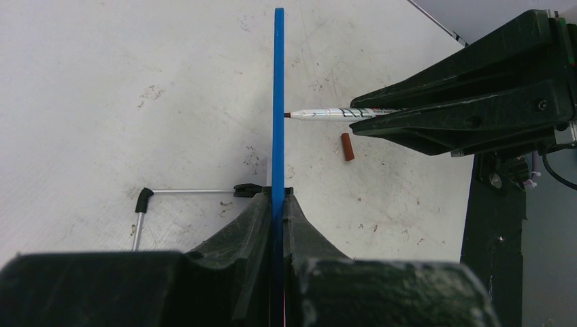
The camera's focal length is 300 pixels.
**Question:** Does the spot at pixel 124,94 sit beyond the 45 cm mark from the camera?
**Answer:** Nope

**Question:** Need depth of the spot at pixel 268,78 from the camera. (Unit: centimetres) Number only.
**Answer:** 41.8

**Question:** Which one is more in the foreground, the spot at pixel 259,97 or the spot at pixel 414,52?
**Answer:** spot at pixel 259,97

**Question:** Which is closer to where the photo was taken from, the spot at pixel 226,49 or the spot at pixel 541,214?
**Answer:** spot at pixel 226,49

